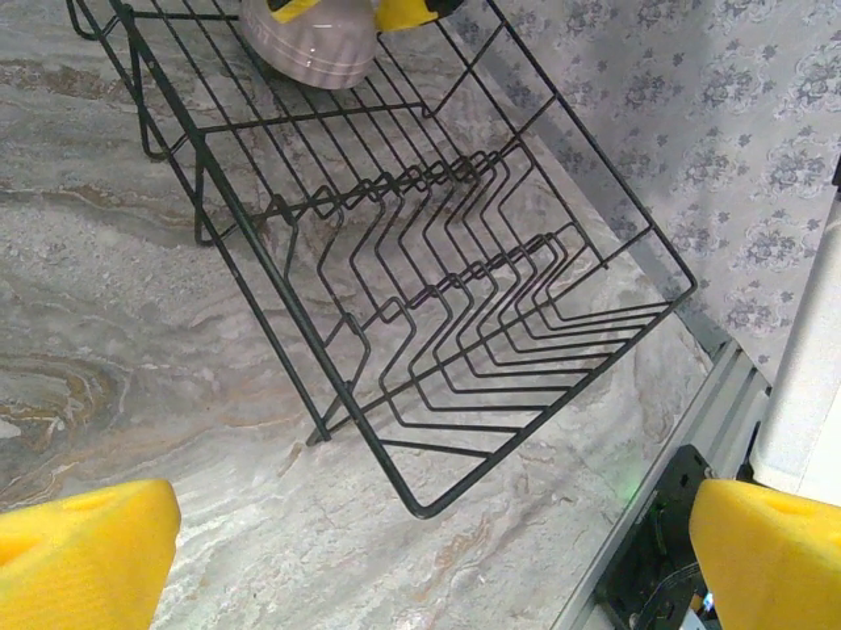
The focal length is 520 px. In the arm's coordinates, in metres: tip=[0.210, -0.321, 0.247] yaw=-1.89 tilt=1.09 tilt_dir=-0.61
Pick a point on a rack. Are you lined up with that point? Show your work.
Rack: pixel (436, 265)
Spot straight below the gripper: (213, 592)
Offset right in the picture ≈ 0.126 m
Offset up in the picture ≈ 0.256 m
Picture right, in the arm's axes = (cos(yaw), sin(yaw)) = (cos(-1.89), sin(-1.89)) = (-0.314, -0.949)
Picture up, in the arm's axes = (-sin(yaw), cos(yaw)) = (0.949, -0.314)
Move = offset right × picture right + offset up × picture up = 0.126 × (-0.314, -0.949) + 0.256 × (0.949, -0.314) = (0.203, -0.200) m
New position = tip + move = (0.210, -0.321) + (0.203, -0.200) = (0.413, -0.521) m
Length of the move = √(0.203² + (-0.200)²) = 0.285 m
Lined up (within 0.02 m)? 0.285 ≥ 0.02, so no
